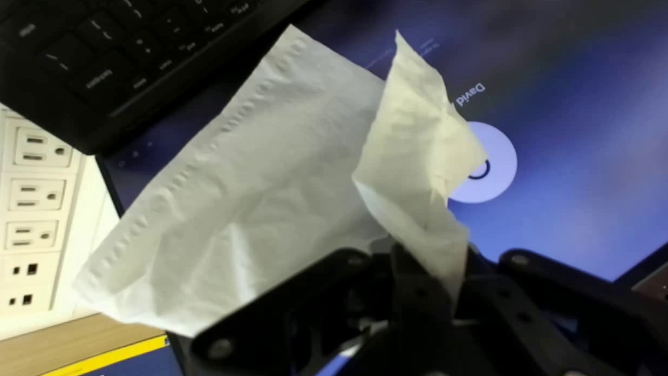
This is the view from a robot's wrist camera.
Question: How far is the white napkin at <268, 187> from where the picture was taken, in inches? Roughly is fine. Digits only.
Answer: 8

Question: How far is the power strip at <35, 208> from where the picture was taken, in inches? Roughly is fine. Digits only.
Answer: 10

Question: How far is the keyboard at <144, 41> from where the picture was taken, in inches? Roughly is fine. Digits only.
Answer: 8

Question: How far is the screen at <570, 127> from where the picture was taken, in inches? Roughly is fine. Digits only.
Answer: 8

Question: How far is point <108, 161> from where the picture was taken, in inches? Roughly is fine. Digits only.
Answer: 10

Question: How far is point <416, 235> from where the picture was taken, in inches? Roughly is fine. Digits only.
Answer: 5

